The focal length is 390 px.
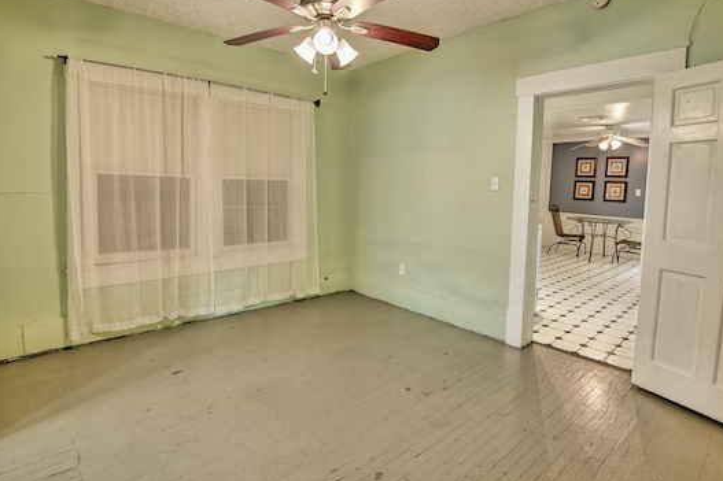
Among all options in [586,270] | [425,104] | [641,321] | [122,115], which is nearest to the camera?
[641,321]

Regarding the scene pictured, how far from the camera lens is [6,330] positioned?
293 centimetres

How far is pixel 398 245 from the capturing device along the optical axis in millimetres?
4192

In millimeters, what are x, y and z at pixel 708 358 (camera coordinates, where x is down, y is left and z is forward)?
(654, -1927, 2077)

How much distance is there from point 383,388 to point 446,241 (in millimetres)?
1626

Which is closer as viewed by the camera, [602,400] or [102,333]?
[602,400]

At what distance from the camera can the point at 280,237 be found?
407 centimetres

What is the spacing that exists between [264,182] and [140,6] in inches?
64.4

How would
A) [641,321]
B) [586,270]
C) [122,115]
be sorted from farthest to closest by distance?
1. [586,270]
2. [122,115]
3. [641,321]

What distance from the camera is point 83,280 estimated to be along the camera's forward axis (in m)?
3.09

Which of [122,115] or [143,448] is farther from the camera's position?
[122,115]

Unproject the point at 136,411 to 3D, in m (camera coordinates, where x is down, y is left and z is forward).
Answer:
(0.95, 1.24, 2.32)

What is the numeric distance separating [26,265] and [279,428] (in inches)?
88.7

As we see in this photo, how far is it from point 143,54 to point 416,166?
8.19 feet

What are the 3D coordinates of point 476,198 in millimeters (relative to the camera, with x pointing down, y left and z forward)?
(-375, -1017, 3389)

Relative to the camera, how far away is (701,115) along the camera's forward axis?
6.72 ft

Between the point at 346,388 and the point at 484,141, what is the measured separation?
2246mm

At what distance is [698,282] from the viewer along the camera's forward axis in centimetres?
212

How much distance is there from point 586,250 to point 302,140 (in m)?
6.73

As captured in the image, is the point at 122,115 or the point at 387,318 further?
the point at 387,318

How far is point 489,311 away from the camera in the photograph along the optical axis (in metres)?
3.36

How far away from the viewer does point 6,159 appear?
284cm

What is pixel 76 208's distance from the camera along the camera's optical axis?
301 centimetres
